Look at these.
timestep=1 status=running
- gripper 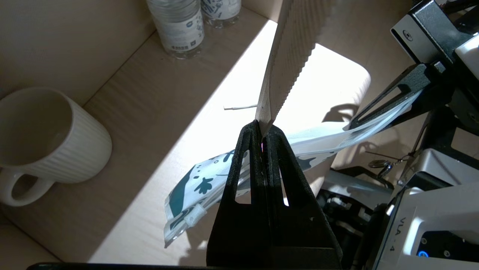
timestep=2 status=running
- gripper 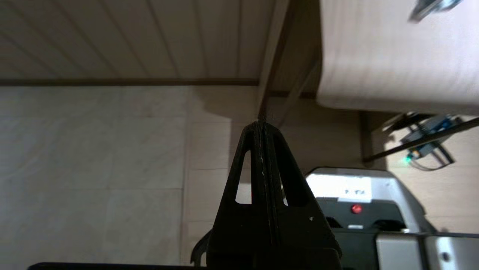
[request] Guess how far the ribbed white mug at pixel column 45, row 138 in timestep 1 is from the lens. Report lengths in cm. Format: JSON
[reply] {"answer_cm": 29.1}
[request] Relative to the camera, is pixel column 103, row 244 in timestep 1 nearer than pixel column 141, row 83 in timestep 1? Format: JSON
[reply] {"answer": true}
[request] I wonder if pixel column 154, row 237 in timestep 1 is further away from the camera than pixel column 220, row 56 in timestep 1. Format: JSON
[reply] {"answer": false}
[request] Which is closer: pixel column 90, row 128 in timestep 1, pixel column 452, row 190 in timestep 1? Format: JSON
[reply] {"answer": "pixel column 90, row 128 in timestep 1"}
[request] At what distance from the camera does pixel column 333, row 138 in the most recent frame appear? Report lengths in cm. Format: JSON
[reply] {"answer_cm": 113.7}
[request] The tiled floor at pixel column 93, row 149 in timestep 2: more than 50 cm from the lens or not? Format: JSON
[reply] {"answer": true}
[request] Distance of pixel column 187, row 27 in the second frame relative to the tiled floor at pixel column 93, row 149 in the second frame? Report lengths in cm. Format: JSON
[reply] {"answer_cm": 69.5}
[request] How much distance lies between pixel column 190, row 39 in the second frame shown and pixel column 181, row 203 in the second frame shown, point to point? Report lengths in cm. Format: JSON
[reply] {"answer_cm": 64.0}
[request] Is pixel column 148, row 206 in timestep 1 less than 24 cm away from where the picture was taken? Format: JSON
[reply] {"answer": false}
